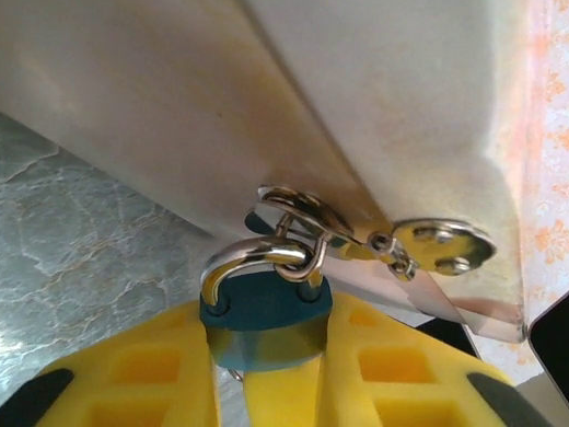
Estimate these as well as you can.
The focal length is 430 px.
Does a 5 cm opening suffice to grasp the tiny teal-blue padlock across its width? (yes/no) yes
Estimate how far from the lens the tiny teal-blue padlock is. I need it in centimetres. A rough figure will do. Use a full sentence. The distance between the camera and the tiny teal-blue padlock comes out to 8 cm.
